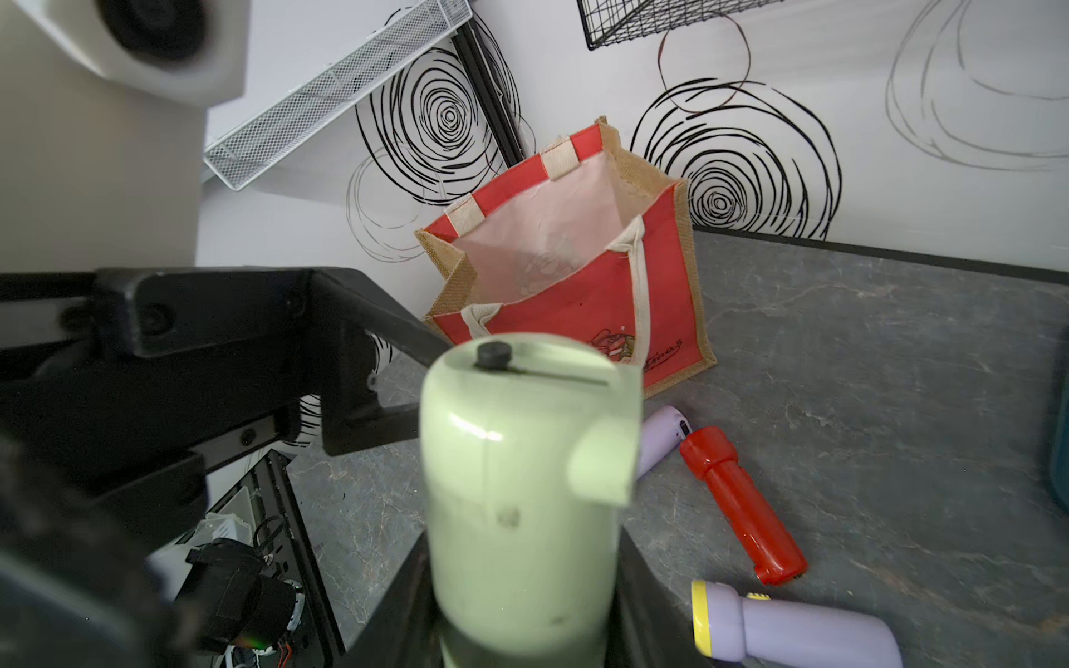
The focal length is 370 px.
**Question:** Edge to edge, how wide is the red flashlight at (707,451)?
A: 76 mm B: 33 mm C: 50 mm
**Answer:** B

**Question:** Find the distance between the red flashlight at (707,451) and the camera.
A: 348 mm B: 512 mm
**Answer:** A

